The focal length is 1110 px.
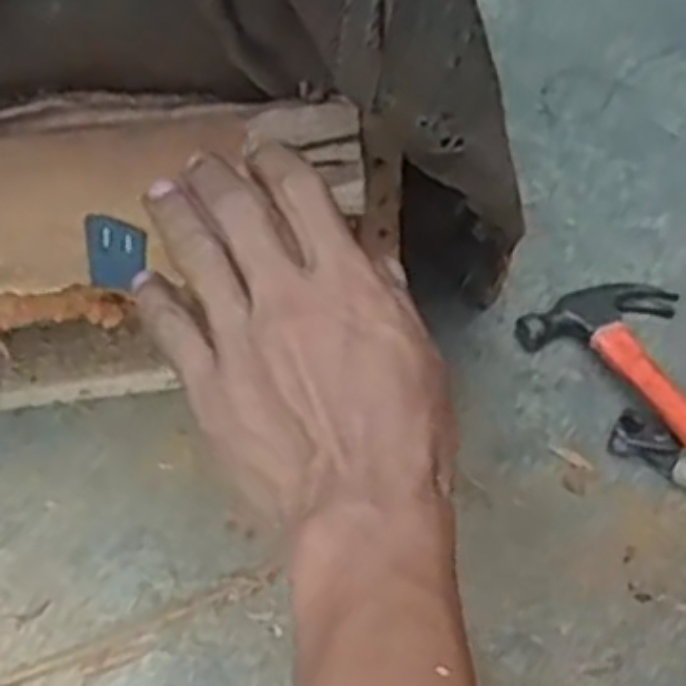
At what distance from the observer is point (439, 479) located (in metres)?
0.380

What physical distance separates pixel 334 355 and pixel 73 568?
32.5cm

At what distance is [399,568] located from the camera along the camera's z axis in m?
0.338

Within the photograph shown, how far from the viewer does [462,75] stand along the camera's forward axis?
17.76 inches

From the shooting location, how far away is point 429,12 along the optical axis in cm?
42.7

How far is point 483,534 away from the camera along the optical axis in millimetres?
648

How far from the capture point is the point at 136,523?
2.166 feet

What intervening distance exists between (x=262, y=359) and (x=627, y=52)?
22.06 inches

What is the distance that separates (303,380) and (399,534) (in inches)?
2.63

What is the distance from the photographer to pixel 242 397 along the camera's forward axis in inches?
15.47

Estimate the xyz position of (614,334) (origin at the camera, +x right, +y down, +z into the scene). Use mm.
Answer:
(170, -5, 698)

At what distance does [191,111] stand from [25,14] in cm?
8.8

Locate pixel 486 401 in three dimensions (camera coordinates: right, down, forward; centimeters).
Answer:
(9.1, 3.7, 70.1)

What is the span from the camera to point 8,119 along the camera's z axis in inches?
19.78

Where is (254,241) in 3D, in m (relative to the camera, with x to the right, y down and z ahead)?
(-0.032, -0.036, 0.410)

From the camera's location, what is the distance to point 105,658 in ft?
2.017

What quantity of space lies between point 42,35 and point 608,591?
417mm

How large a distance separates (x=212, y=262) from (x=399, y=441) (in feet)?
0.318
